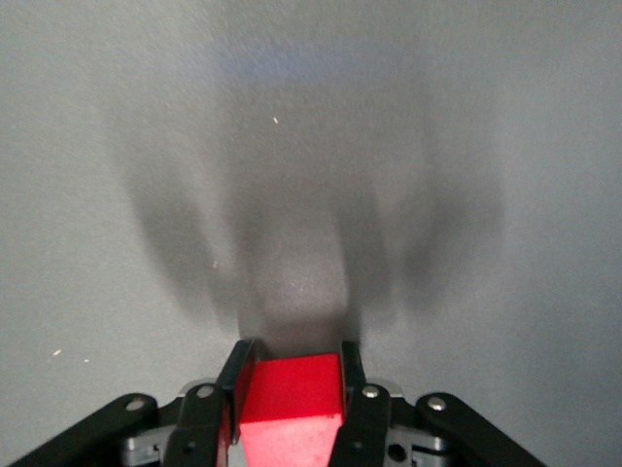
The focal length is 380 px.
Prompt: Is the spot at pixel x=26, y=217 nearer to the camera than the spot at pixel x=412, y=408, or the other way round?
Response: the spot at pixel x=412, y=408

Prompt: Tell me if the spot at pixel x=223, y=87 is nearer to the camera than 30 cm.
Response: yes

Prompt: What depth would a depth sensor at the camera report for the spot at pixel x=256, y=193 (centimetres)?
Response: about 14.1 cm

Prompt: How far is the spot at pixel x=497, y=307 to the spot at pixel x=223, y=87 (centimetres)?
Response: about 13.8 cm

